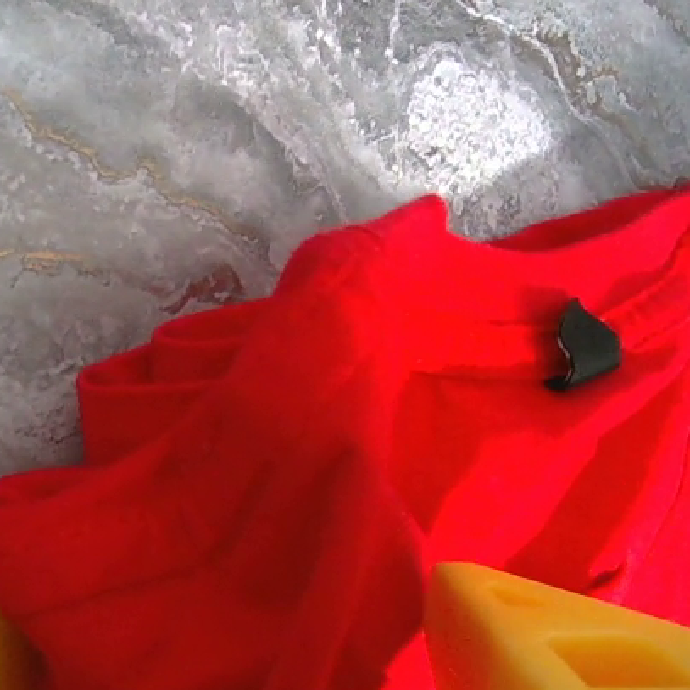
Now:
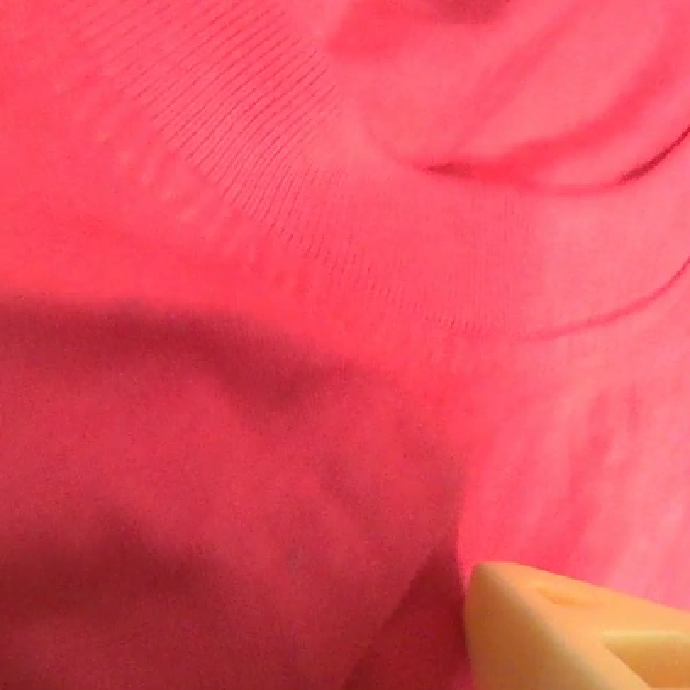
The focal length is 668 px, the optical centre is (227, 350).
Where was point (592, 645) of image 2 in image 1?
on the gripper
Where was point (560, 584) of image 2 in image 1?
on the gripper
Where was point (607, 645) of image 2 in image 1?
on the gripper
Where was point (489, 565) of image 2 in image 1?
on the gripper
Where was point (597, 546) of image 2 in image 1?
out of view
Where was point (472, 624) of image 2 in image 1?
on the gripper
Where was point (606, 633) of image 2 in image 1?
on the gripper
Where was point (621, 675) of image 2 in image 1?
on the gripper
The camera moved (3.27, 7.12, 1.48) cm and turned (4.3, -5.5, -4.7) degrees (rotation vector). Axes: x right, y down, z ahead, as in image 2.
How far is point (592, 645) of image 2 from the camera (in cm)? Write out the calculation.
Match in image 1: it moves with the camera, so can't triangulate
Depth by eye ≈ 6.7 cm
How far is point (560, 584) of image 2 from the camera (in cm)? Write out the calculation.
Match in image 1: it moves with the camera, so can't triangulate
Depth by eye ≈ 8.2 cm
